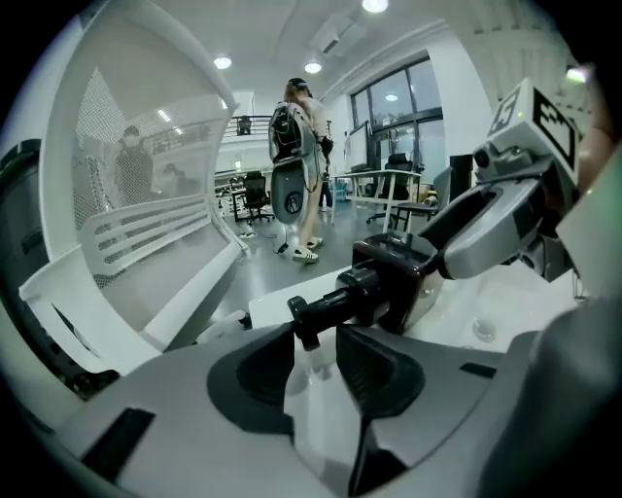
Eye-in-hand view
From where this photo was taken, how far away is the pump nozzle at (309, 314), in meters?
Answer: 0.096
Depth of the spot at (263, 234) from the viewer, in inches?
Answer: 83.9
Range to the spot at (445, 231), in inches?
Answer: 4.9
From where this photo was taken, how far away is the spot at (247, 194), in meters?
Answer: 2.884
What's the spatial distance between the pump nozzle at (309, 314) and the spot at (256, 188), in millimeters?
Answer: 3390
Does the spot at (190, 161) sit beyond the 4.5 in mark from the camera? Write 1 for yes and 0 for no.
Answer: 1
